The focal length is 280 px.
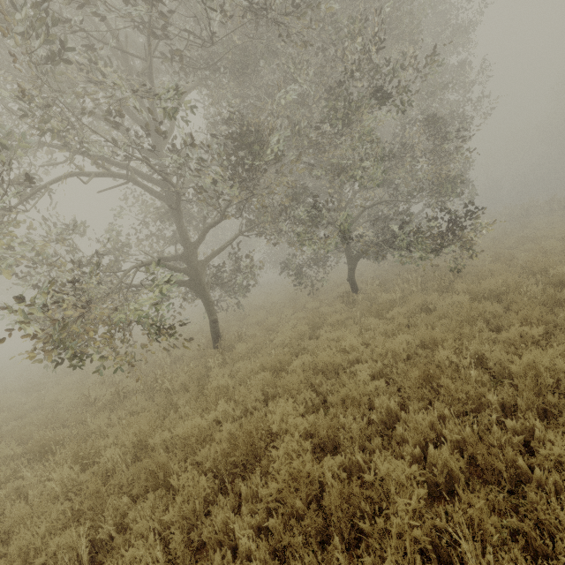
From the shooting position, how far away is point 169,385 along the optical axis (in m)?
7.31

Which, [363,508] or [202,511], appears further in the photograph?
[202,511]

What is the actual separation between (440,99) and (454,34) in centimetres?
352

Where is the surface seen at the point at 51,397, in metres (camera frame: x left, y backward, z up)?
(7.81, -9.55, -3.90)

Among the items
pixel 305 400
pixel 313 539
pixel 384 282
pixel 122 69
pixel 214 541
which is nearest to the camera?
pixel 313 539

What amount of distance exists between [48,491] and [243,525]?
349 cm

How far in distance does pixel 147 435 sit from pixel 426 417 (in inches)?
181

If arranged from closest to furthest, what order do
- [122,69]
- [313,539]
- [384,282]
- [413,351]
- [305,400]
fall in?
[313,539] < [305,400] < [413,351] < [122,69] < [384,282]

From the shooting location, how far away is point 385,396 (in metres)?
4.25

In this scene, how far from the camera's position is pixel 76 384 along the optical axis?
10109 millimetres

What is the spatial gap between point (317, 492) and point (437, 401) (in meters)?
2.21

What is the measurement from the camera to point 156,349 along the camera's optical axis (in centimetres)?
1253

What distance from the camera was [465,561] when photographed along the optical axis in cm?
224

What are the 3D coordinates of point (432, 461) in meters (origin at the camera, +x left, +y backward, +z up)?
(-1.65, -3.11, -1.97)

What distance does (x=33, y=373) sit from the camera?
15984 mm

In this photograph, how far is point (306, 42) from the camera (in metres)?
5.70

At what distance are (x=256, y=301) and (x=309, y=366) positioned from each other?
43.5 feet

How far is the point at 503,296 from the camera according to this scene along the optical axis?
24.0ft

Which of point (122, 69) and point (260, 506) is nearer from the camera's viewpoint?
point (260, 506)

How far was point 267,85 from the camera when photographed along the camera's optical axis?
904cm

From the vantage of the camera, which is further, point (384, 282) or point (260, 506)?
point (384, 282)

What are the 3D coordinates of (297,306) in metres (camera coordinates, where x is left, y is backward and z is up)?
(-0.67, -13.00, -1.12)
